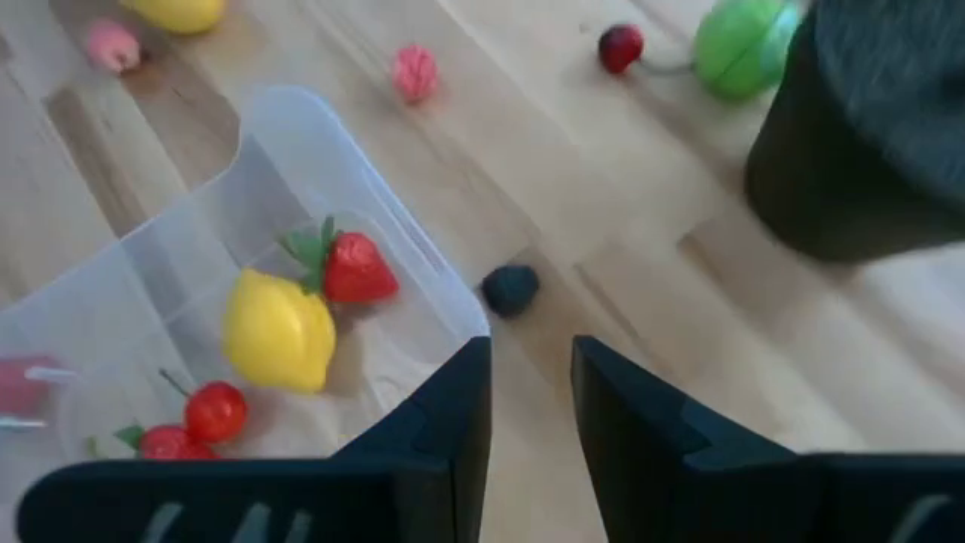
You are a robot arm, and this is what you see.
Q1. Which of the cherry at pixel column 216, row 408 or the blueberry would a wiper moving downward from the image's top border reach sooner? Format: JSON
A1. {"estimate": "the blueberry"}

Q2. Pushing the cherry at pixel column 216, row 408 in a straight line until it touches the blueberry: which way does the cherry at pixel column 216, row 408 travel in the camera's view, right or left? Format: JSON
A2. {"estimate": "right"}

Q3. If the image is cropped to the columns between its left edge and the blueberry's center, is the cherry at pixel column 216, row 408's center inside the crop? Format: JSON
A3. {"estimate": "yes"}

